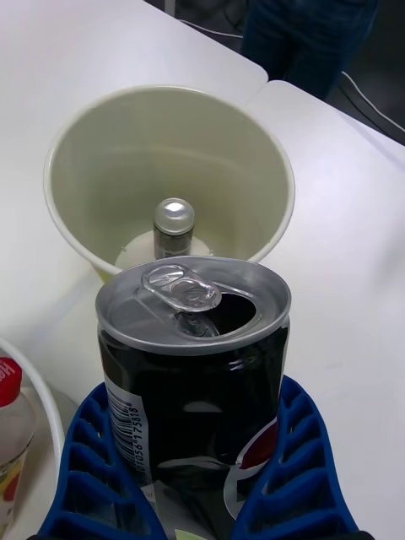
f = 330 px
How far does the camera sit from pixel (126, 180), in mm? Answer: 389
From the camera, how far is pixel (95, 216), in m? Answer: 0.372
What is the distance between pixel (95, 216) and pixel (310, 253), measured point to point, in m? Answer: 0.330
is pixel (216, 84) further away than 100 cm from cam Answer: No.
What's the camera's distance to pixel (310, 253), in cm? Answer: 52.2
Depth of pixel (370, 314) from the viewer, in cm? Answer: 49.2
